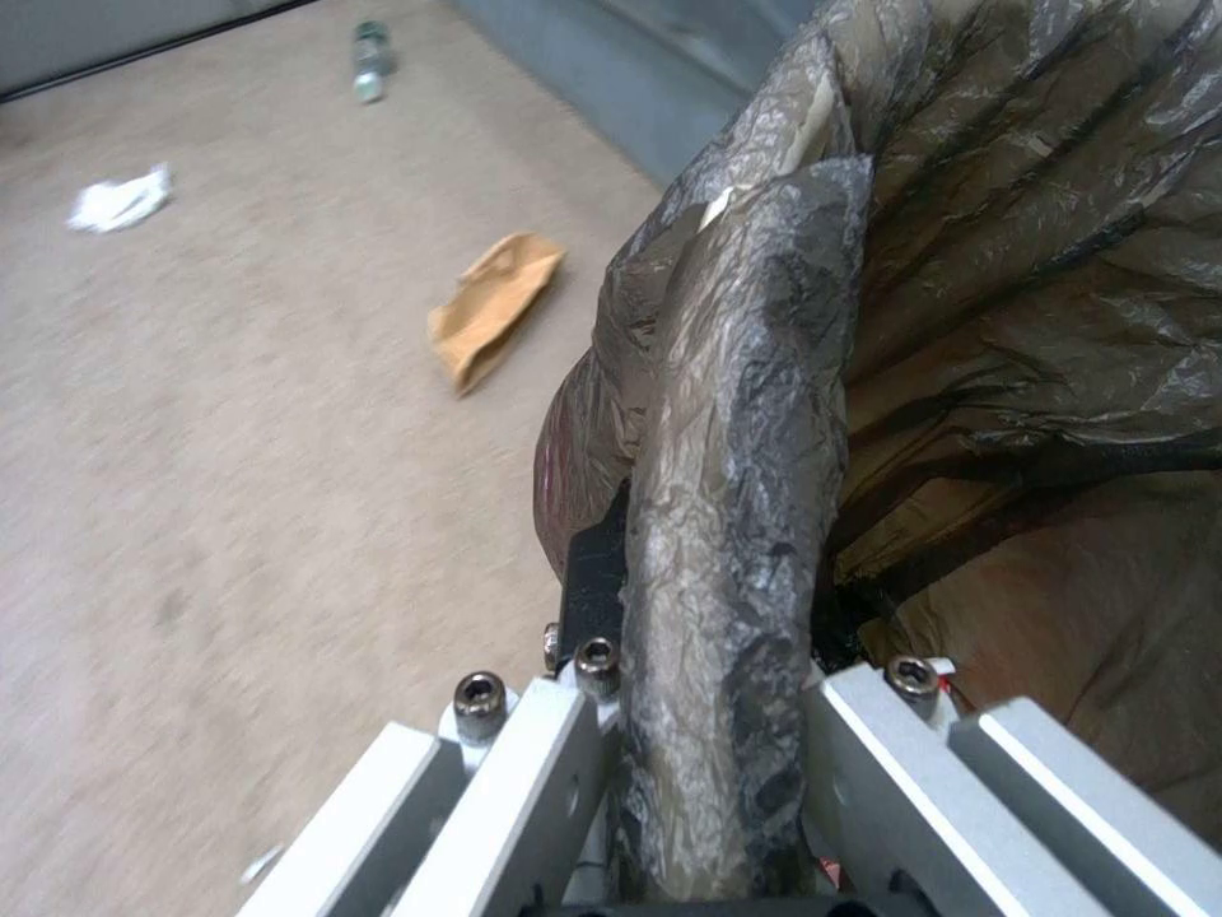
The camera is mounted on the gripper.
Question: How long is the brown paper bag in reality?
Answer: 19.9 cm.

Question: What's the depth of the white tissue in this frame?
Answer: 98.8 cm.

